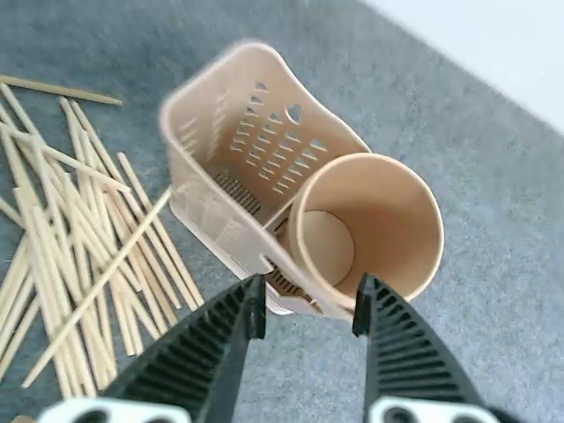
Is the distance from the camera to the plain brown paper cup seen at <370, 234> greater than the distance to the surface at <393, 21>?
no
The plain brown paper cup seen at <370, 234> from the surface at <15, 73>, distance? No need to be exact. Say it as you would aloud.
thirty centimetres
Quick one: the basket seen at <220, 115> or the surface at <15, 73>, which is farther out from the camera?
the surface at <15, 73>
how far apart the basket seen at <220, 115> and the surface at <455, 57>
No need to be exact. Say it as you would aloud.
thirty-three centimetres
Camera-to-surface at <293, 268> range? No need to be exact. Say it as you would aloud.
nineteen centimetres
